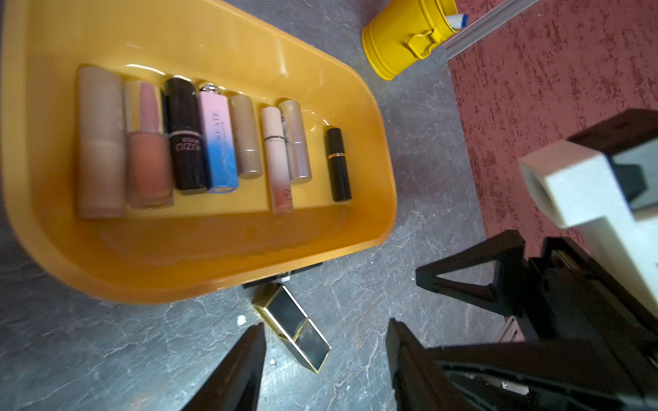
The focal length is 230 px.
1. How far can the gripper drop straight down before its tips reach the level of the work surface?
11.5 cm
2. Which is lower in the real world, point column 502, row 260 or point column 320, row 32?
point column 320, row 32
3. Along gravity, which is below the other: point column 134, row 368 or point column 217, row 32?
point column 134, row 368
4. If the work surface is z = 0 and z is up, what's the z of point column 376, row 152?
5.2 cm
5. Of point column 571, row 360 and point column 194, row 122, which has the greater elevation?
point column 571, row 360
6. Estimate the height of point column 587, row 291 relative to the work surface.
18.5 cm
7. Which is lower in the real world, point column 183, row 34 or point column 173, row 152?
point column 173, row 152
